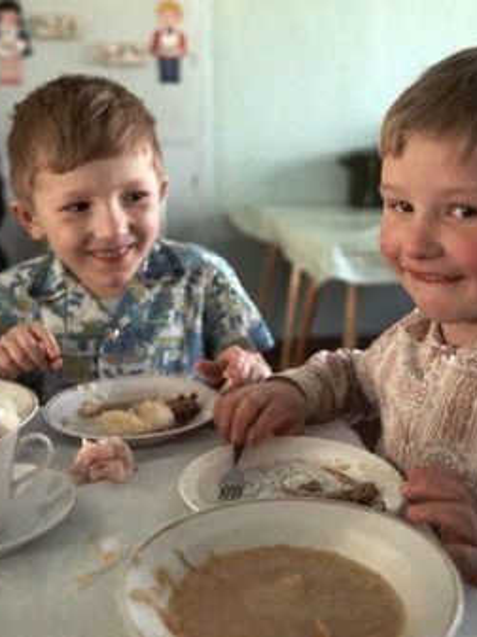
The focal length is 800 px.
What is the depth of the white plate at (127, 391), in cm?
104.8
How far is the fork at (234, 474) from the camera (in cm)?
81.2
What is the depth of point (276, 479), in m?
0.835
